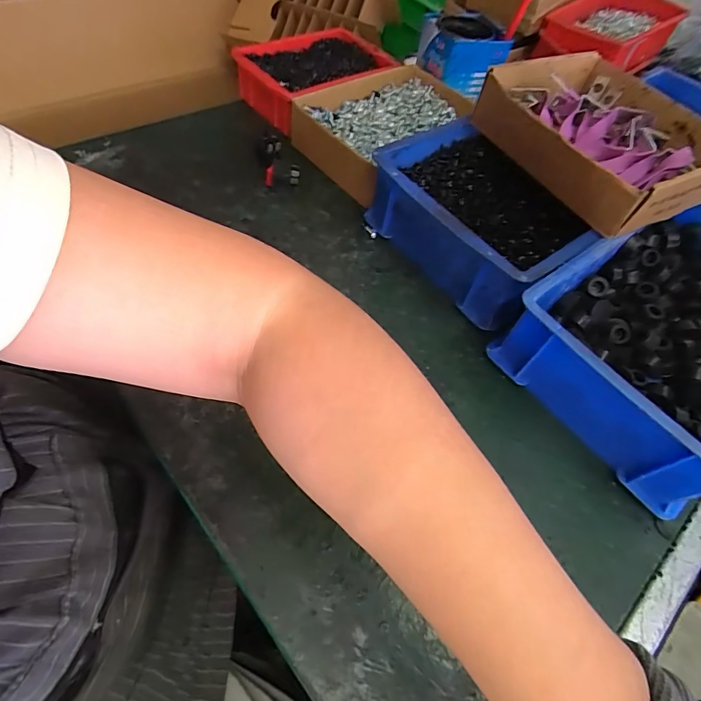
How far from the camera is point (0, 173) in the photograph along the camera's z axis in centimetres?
13.3

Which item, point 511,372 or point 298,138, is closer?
point 511,372

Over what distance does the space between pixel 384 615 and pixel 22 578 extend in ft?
0.778

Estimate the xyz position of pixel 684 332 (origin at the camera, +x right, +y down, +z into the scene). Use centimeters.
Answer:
(31.4, -1.7, 40.1)

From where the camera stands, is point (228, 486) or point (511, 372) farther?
point (511, 372)

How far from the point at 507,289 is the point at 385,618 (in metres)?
0.277

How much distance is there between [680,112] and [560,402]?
351 millimetres

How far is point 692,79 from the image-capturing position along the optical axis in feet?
2.136

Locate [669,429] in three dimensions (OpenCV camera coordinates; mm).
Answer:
(218, 54, 292)

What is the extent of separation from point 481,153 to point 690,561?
42.9 centimetres

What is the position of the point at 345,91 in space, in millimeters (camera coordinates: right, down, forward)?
(-6, -330, 543)

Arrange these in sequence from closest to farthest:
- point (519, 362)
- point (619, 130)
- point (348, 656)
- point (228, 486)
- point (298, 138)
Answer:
point (348, 656), point (228, 486), point (519, 362), point (619, 130), point (298, 138)

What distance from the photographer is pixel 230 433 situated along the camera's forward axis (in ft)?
1.096

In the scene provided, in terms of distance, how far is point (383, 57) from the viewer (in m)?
0.588

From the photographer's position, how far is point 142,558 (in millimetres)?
367

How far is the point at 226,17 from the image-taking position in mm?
833

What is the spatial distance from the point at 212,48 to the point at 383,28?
1.165ft

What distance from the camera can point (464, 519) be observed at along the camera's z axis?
6.02 inches

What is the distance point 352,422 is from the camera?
0.165 meters

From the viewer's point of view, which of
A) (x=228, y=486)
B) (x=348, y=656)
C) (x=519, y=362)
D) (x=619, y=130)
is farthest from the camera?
(x=619, y=130)

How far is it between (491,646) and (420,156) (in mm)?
447

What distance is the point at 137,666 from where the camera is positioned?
14.34 inches

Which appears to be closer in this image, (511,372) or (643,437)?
(643,437)
